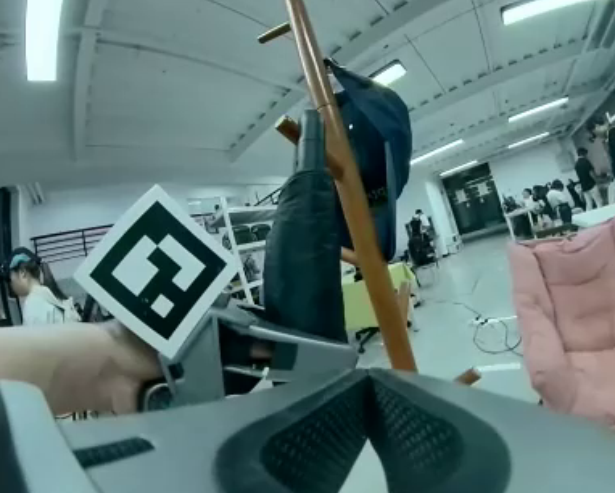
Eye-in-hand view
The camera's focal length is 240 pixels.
How much distance separates the camera from the rack at <346, 189> in meters? Just the number.

0.27

Estimate the distance that separates the spot at <237, 39> and the rack at <346, 189>. Use meters. Just the number.

2.15

Tell me: the spot at <237, 39> or the spot at <421, 189>, which is nearer the camera?

spot at <237, 39>

